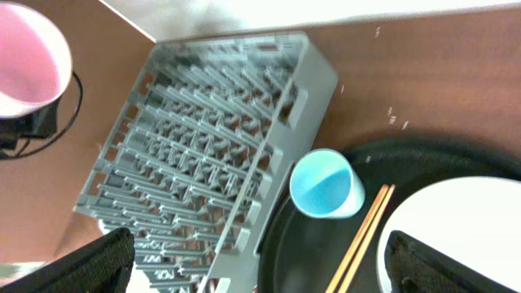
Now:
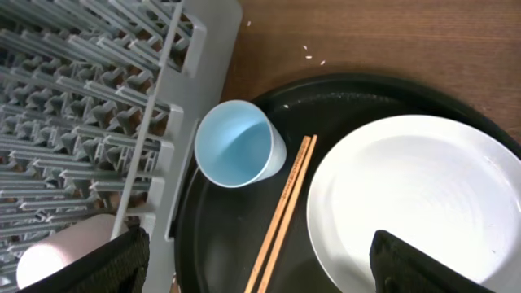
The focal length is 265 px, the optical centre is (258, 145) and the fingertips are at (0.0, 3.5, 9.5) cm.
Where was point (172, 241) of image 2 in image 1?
[258, 257]
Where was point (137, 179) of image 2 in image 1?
[243, 200]
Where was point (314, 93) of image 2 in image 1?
[395, 149]
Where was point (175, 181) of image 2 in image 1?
[268, 207]
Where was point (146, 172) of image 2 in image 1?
[249, 197]
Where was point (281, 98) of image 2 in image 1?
[365, 151]
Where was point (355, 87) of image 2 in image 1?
[435, 147]
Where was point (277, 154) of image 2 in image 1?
[356, 196]
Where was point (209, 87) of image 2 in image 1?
[304, 137]
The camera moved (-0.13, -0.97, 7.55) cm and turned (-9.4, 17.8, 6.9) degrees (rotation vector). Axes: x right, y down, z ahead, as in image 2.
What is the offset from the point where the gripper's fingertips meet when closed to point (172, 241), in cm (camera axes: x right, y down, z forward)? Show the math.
In image 1: (258, 257)
Lens distortion: small
Corrected for the turn = (258, 257) rotated by (9.4, -17.8, -6.9) degrees = (186, 216)
Disparity in y = 216 - 241 = -25 px
Pixels from centre = 216 - 145 = 71 px
Depth = (focal length × move down - pixels from centre × move ahead) / disparity = (265 × (-0.97) - 71 × 7.55) / (-25) = (-257.05 - 536.05) / (-25) = -793.1 / (-25) = 31.7 cm
Right of the camera = (x - centre x) × depth / focal length = (172 - 258) × 31.7 / 265 = -10.3 cm
Down from the camera = (y - centre y) × depth / focal length = (241 - 145) × 31.7 / 265 = 11.5 cm
From the fingertips = (right, down, depth) - fingertips = (-10.3, 11.5, 31.7) - (0.0, 3.5, 9.5) = (-10.3, 8.0, 22.2) cm
Between the fingers? no
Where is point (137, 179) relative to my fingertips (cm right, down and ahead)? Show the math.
In image 1: (243, 200)
Lens distortion: small
Corrected for the turn = (243, 200) rotated by (9.4, -17.8, -6.9) degrees = (162, 164)
Disparity in x = 162 - 137 = 25 px
Pixels from centre = 162 - 258 = -96 px
Depth = (focal length × move right - pixels from centre × move ahead) / disparity = (265 × (-0.13) - (-96) × 7.55) / 25 = (-34.45 - (-724.8)) / 25 = 690.35 / 25 = 27.6 cm
Right of the camera = (x - centre x) × depth / focal length = (137 - 258) × 27.6 / 265 = -12.6 cm
Down from the camera = (y - centre y) × depth / focal length = (179 - 145) × 27.6 / 265 = 3.5 cm
From the fingertips = (right, down, depth) - fingertips = (-12.6, 3.5, 27.6) - (0.0, 3.5, 9.5) = (-12.6, 0.0, 18.1) cm
Between the fingers? no
